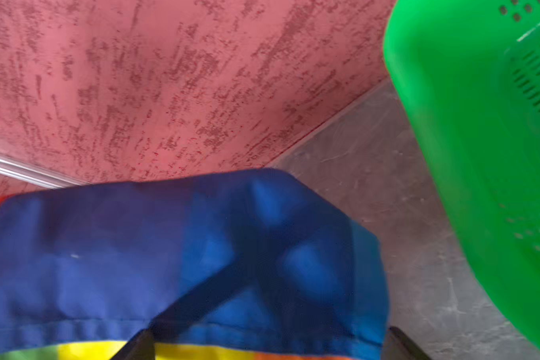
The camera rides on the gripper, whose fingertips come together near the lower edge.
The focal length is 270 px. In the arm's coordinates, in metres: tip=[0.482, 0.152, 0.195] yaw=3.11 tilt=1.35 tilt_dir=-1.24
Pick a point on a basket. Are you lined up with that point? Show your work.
Basket: at (519, 41)
Going straight down, the gripper lands at: (269, 344)
Error right in the image ≈ 0.123 m
Error up in the image ≈ 0.196 m
Image right, in the arm's axes = (cos(yaw), sin(yaw)) = (cos(3.11), sin(3.11)) = (-1.000, 0.032)
Image up, in the arm's axes = (-sin(yaw), cos(yaw)) = (-0.032, -1.000)
Move = error right × image right + error up × image up = 0.123 × (-1.000, 0.032) + 0.196 × (-0.032, -1.000) = (-0.129, -0.192) m
Goal = tip + move = (0.482, 0.152) + (-0.129, -0.192) = (0.353, -0.040) m
Distance to move = √((-0.129)² + (-0.192)²) = 0.231 m
Lined up (within 0.02 m)? 0.231 ≥ 0.02, so no
